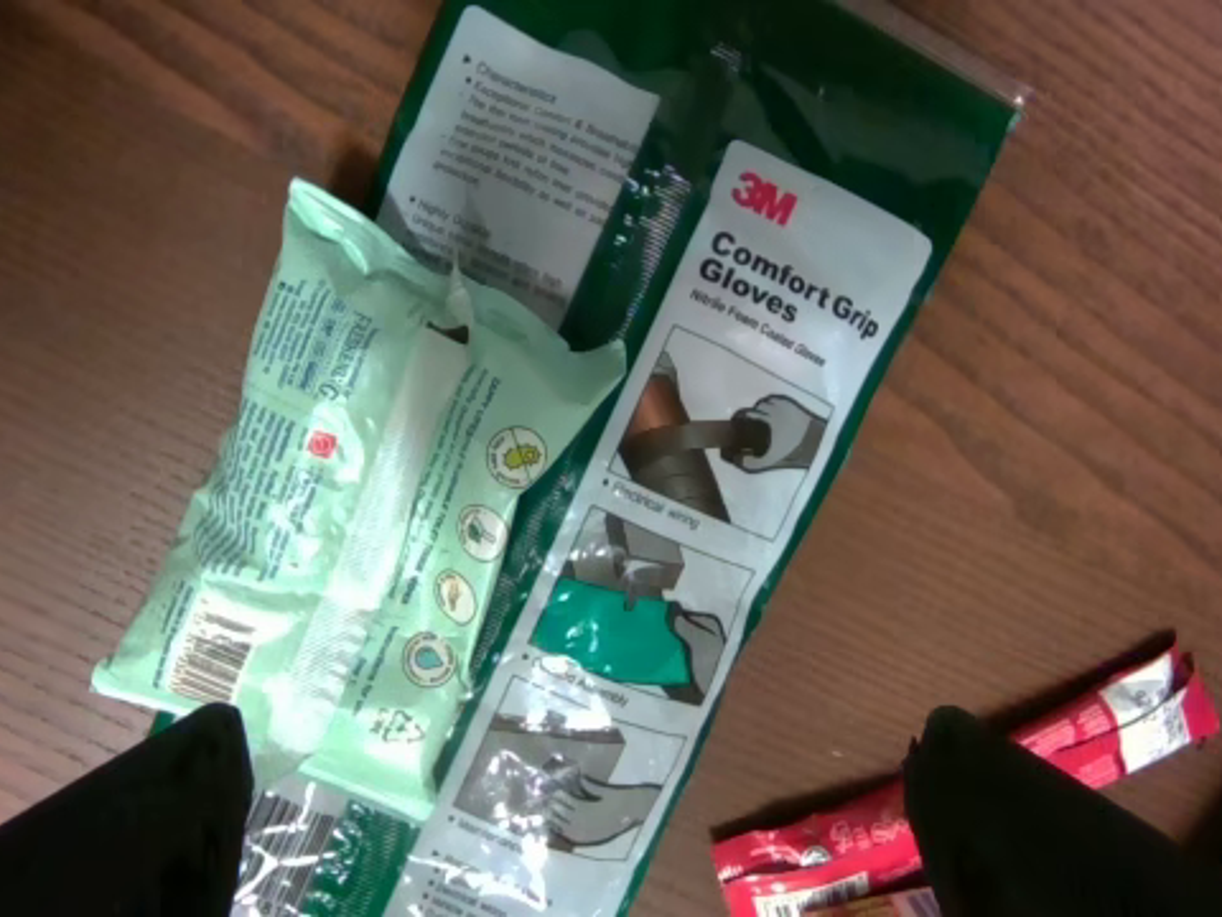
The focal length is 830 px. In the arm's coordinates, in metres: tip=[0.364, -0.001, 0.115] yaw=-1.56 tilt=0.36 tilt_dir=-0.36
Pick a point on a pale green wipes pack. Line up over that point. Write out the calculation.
Pale green wipes pack: pixel (400, 429)
Where the gripper would land: (510, 544)
Offset right in the image: about -0.024 m
Offset up in the image: about 0.029 m
Image right, in the arm's axes = (cos(yaw), sin(yaw)) = (cos(-1.56), sin(-1.56)) = (0.011, -1.000)
Image up, in the arm's axes = (-sin(yaw), cos(yaw)) = (1.000, 0.011)
Move = offset right * image right + offset up * image up = -0.024 * (0.011, -1.000) + 0.029 * (1.000, 0.011) = (0.029, 0.024) m
Goal = tip + move = (0.364, -0.001) + (0.029, 0.024) = (0.393, 0.023) m
Length of the move = sqrt(0.029^2 + 0.024^2) = 0.038 m
Lined up already (within 0.02 m)? 0.038 >= 0.02, so no
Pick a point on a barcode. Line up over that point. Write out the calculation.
Barcode: pixel (207, 666)
Where the gripper would land: (510, 544)
Offset right in the image: about -0.068 m
Offset up in the image: about -0.024 m
Image right, in the arm's axes = (cos(yaw), sin(yaw)) = (cos(-1.56), sin(-1.56)) = (0.011, -1.000)
Image up, in the arm's axes = (-sin(yaw), cos(yaw)) = (1.000, 0.011)
Move = offset right * image right + offset up * image up = -0.068 * (0.011, -1.000) + (-0.024) * (1.000, 0.011) = (-0.025, 0.068) m
Goal = tip + move = (0.364, -0.001) + (-0.025, 0.068) = (0.339, 0.067) m
Length of the move = sqrt((-0.025)^2 + 0.068^2) = 0.072 m
Lined up already (within 0.02 m)? 0.072 >= 0.02, so no
